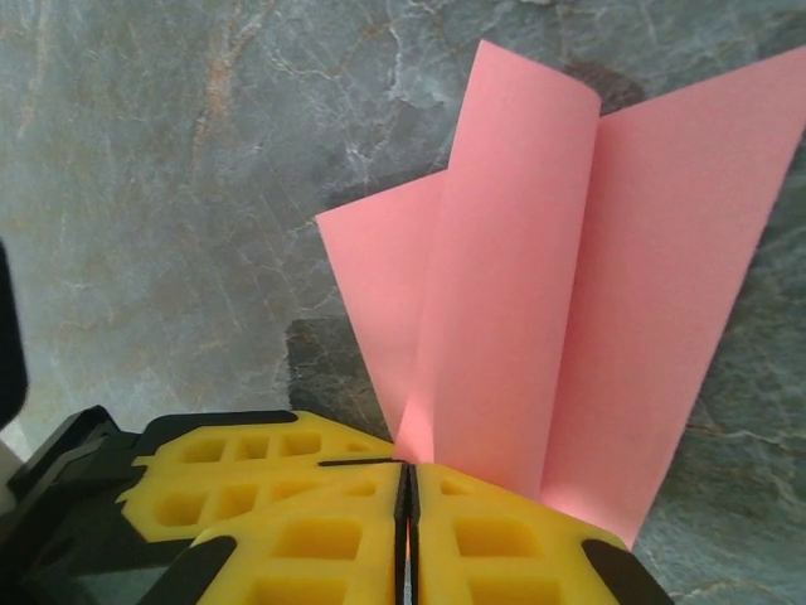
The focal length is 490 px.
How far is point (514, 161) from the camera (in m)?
0.078
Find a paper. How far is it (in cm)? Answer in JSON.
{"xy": [681, 183], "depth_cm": 6.8}
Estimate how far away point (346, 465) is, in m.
0.115
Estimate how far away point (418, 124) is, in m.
0.094
